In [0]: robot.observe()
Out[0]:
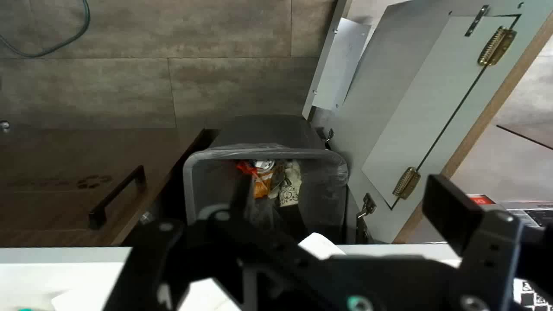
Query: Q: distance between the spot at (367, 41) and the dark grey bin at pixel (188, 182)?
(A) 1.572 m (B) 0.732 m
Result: B
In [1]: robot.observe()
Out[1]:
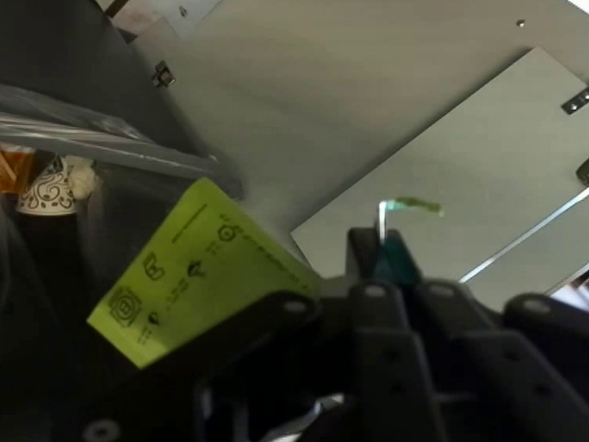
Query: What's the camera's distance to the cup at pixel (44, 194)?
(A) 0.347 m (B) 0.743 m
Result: B
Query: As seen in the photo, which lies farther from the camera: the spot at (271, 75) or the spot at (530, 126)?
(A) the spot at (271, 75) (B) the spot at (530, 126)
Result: A
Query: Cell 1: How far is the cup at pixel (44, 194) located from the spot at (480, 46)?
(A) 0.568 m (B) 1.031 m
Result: A
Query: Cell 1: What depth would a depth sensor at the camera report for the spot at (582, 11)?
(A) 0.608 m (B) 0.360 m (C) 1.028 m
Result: A
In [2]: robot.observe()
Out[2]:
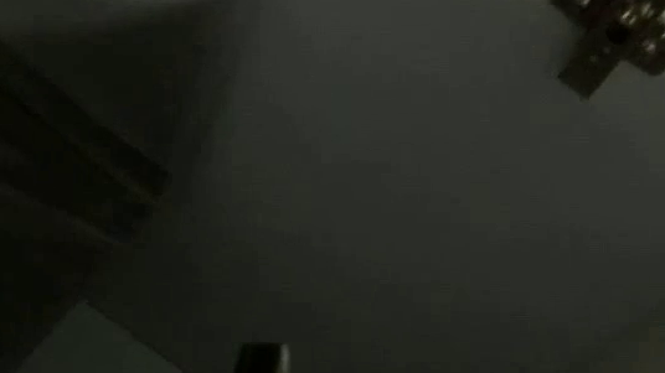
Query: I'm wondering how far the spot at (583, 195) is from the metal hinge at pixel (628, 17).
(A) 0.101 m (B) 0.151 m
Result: A
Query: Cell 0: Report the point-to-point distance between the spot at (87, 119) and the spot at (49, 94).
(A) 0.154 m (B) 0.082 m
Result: A
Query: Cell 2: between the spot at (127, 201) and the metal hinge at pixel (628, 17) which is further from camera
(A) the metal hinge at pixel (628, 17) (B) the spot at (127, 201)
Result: B
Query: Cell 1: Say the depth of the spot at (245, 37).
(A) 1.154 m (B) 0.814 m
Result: B
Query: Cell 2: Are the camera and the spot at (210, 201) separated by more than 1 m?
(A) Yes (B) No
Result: B
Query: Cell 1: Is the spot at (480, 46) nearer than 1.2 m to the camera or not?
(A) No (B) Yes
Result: B
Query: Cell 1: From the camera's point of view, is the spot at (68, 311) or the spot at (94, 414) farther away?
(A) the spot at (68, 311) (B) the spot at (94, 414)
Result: A
